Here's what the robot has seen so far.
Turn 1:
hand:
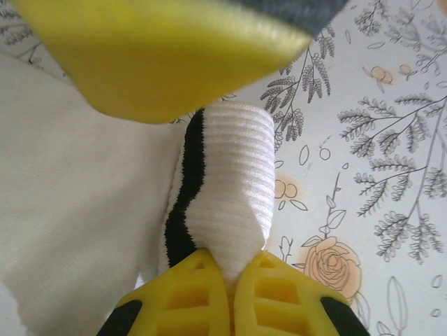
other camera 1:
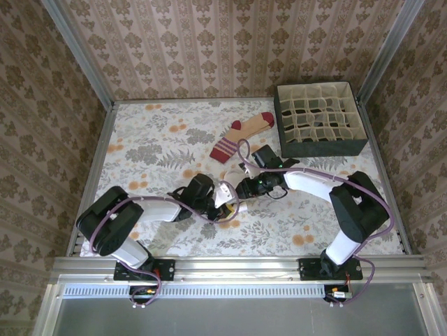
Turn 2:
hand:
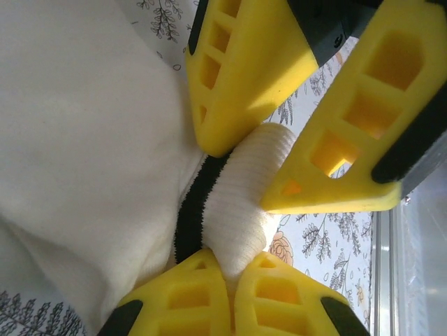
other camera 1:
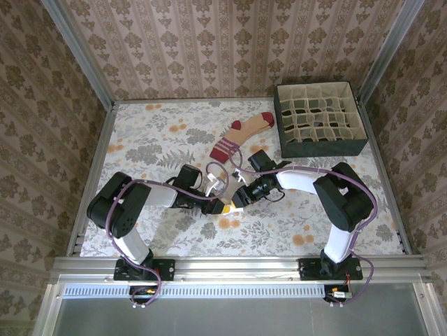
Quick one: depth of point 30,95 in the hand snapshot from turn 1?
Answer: Roughly 12.2 cm.
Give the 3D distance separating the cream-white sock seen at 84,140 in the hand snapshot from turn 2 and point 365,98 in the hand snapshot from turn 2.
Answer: ~8.6 cm
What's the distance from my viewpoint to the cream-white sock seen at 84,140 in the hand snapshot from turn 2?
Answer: Around 9.2 cm.
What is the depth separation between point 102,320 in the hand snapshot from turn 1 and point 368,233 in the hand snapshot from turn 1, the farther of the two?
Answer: Roughly 2.8 cm.
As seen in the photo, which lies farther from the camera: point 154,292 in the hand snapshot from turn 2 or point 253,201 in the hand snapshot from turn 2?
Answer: Point 253,201 in the hand snapshot from turn 2 sits farther back.
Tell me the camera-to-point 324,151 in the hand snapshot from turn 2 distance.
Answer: Roughly 7.5 cm from the viewpoint.
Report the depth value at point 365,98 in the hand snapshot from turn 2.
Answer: Depth: 6.1 cm.
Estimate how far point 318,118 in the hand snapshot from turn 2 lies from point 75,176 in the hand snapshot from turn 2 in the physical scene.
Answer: 7.6 cm or so.
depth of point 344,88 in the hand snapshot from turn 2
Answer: About 6.2 cm.
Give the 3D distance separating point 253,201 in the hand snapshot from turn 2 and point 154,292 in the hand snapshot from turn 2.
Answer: They're about 3.9 cm apart.
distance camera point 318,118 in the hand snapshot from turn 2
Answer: It's about 6.8 cm away.
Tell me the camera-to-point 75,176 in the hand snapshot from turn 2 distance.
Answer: I'd estimate 8.8 cm.
